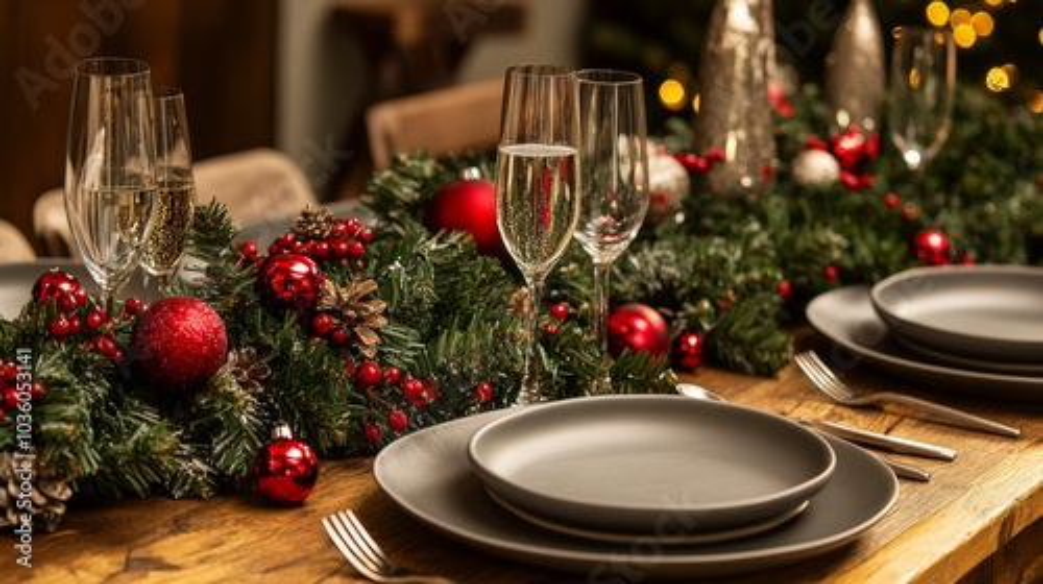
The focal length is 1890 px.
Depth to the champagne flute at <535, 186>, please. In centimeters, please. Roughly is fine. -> 121
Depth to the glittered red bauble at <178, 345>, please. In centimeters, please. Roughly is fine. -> 115
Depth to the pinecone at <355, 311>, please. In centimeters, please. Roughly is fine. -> 123
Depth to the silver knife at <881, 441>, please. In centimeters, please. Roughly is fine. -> 127
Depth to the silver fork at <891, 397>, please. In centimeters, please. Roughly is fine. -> 135
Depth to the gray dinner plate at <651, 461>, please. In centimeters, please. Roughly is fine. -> 117
